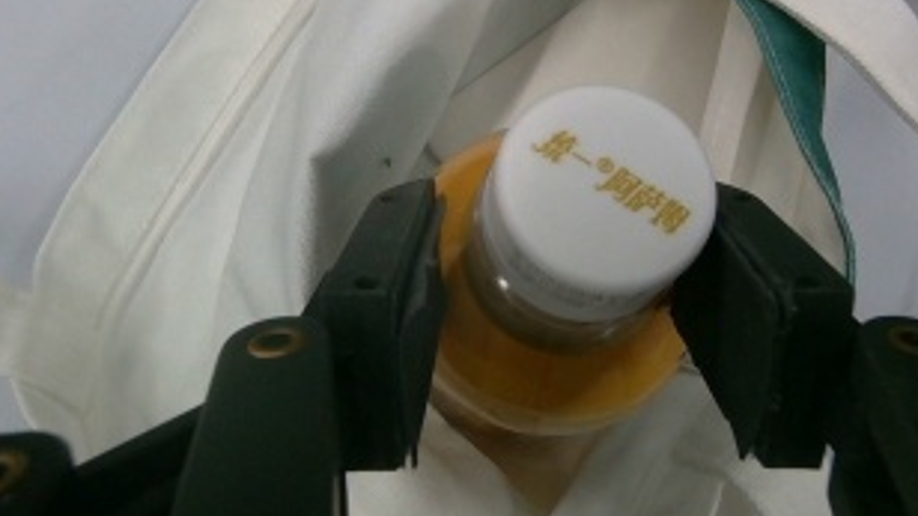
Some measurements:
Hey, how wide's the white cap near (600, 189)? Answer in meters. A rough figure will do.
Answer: 0.03 meters
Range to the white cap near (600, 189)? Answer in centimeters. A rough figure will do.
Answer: 7 centimeters
